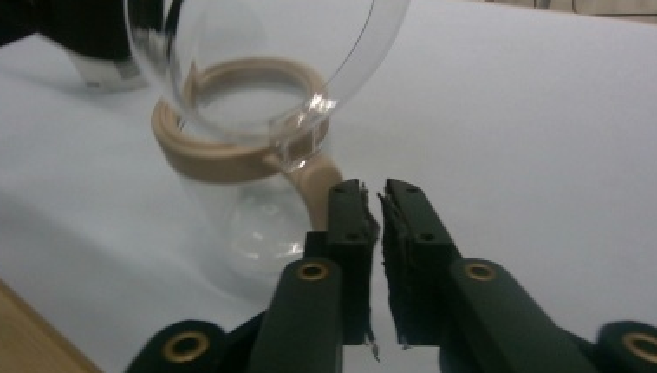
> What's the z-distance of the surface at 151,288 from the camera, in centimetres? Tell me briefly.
The surface at 151,288 lies at roughly 21.8 cm from the camera.
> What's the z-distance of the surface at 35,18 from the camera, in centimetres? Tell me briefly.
The surface at 35,18 lies at roughly 15.4 cm from the camera.
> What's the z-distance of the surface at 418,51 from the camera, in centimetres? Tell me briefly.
The surface at 418,51 lies at roughly 37.6 cm from the camera.
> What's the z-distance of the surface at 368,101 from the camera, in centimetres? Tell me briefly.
The surface at 368,101 lies at roughly 32.5 cm from the camera.
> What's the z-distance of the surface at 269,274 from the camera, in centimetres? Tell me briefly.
The surface at 269,274 lies at roughly 21.7 cm from the camera.
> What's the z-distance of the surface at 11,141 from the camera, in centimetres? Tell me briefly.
The surface at 11,141 lies at roughly 33.2 cm from the camera.
